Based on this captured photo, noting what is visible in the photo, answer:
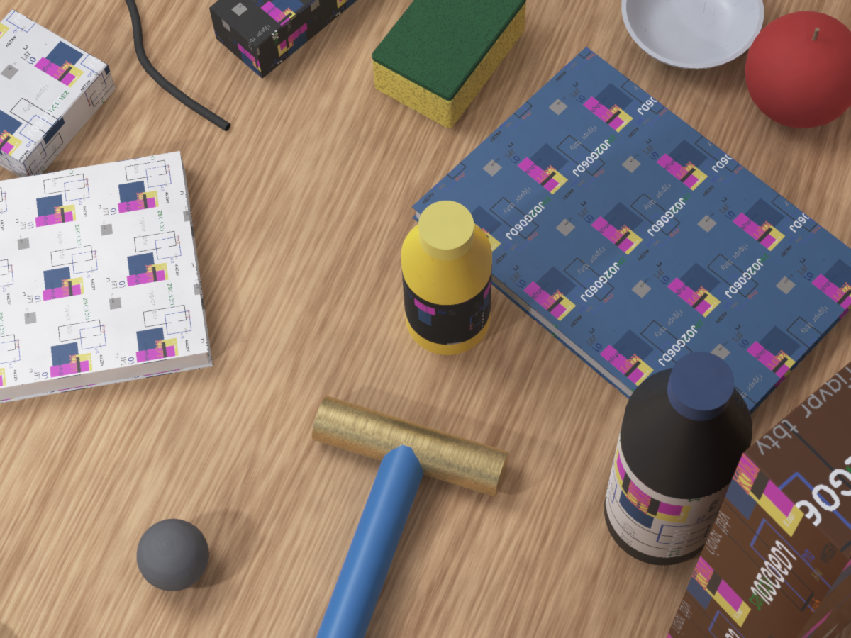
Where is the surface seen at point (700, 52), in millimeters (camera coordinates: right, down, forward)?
(176, -171, 1100)

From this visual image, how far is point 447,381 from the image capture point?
1.011 meters

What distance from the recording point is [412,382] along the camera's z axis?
1.011m

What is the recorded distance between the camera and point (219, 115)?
3.584ft

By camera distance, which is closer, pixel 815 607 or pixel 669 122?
pixel 815 607

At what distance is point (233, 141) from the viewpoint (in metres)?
1.084

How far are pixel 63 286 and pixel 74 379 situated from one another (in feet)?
0.189

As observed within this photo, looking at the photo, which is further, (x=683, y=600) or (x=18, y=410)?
(x=18, y=410)

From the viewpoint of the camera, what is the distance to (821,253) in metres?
1.025

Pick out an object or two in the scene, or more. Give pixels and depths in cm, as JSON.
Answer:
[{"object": "hammer", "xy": [391, 496], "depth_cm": 95.4}, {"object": "bottle", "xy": [447, 279], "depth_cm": 93.9}]

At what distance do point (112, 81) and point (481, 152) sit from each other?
0.242 metres

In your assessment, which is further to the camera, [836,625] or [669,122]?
[669,122]

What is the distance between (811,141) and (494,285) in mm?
224

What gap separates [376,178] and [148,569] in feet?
0.949

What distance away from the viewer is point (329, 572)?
963mm

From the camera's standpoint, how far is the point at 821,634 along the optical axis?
0.848 metres

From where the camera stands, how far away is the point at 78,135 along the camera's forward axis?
3.570 ft

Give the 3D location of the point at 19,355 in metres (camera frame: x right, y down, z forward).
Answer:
(-0.237, 0.021, 1.000)
